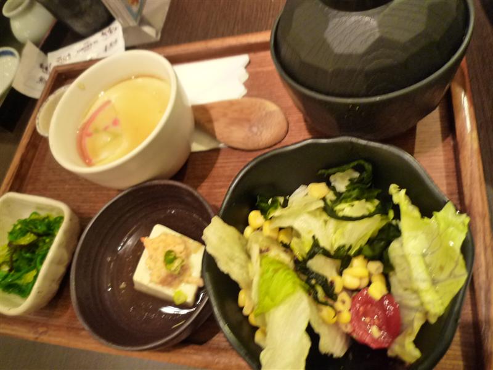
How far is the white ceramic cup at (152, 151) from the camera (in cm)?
25.6
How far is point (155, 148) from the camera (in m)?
0.228
